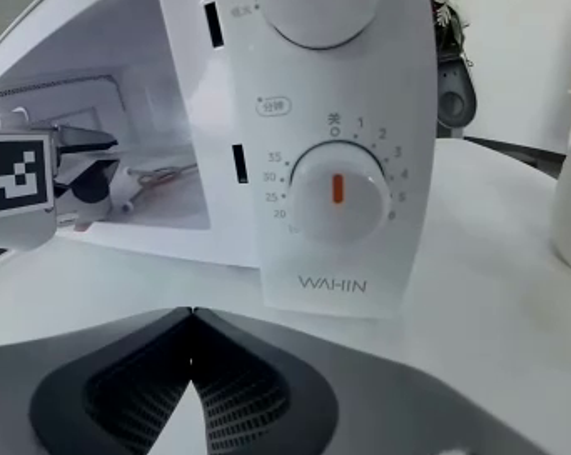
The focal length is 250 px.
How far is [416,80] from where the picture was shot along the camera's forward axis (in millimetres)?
80

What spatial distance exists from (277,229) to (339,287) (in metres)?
0.046

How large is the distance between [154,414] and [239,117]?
0.124 m

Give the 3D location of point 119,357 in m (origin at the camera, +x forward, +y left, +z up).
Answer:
(0.061, 0.047, -0.042)

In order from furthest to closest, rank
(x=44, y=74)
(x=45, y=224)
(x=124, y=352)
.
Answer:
(x=44, y=74) > (x=45, y=224) > (x=124, y=352)

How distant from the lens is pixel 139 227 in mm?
185

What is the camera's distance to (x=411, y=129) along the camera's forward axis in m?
0.089

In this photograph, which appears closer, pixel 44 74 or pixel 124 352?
pixel 124 352

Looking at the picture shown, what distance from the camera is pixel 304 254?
127mm

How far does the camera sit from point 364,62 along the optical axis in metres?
0.079

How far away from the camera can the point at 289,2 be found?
5.9 cm

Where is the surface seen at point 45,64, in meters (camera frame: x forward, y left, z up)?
(0.148, 0.237, 0.171)

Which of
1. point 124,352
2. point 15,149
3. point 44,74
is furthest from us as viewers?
point 44,74

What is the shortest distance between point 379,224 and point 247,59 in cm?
7.9

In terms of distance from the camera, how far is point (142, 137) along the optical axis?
413 millimetres

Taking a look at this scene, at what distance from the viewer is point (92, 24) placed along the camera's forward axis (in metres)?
0.111

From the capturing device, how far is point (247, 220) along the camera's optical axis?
15.9 cm

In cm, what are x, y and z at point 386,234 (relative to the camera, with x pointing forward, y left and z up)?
(11.4, -4.4, -0.3)

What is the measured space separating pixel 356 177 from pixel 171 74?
0.401 metres

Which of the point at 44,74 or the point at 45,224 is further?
the point at 44,74

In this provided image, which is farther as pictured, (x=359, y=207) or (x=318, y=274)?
(x=318, y=274)

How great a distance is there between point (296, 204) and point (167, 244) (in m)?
0.136
